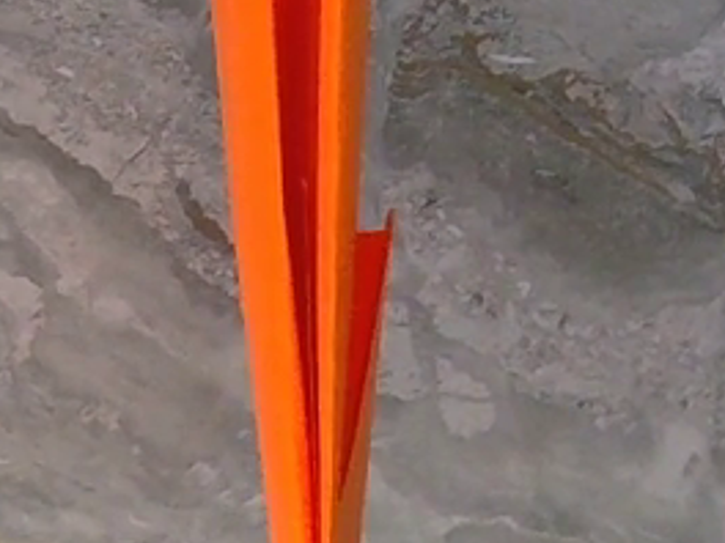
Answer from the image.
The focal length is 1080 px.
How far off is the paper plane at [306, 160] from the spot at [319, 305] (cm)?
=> 1.1
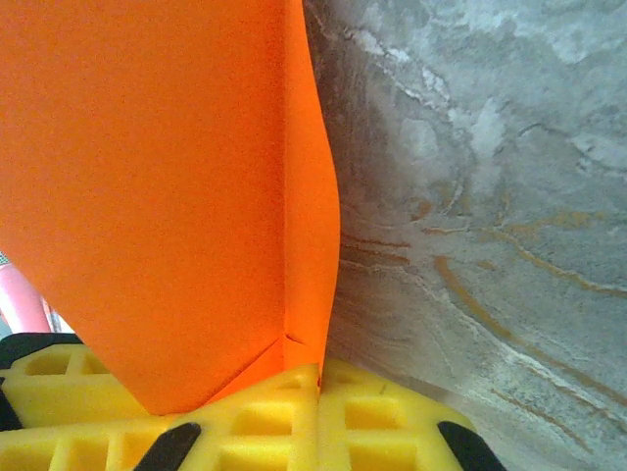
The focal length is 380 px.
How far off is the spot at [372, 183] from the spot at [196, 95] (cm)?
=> 4.2
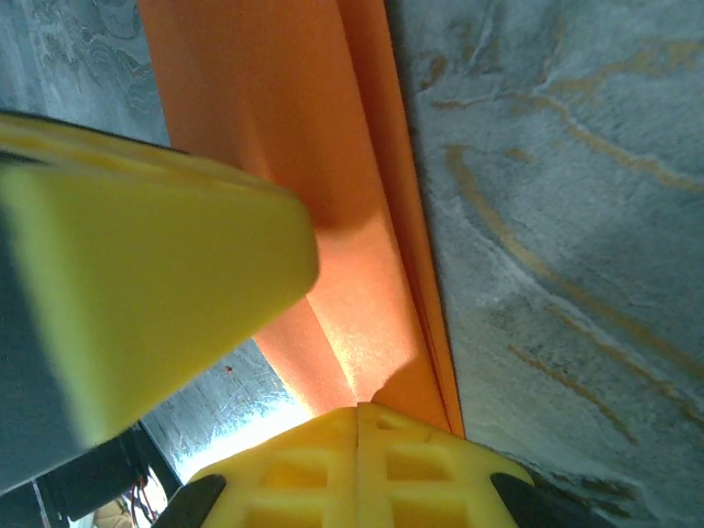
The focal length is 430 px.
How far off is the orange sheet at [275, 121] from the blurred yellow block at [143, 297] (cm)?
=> 4.6
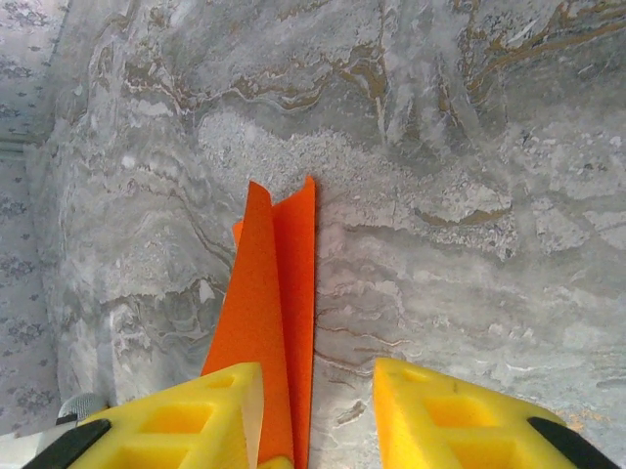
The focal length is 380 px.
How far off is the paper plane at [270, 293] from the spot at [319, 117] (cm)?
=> 9.8
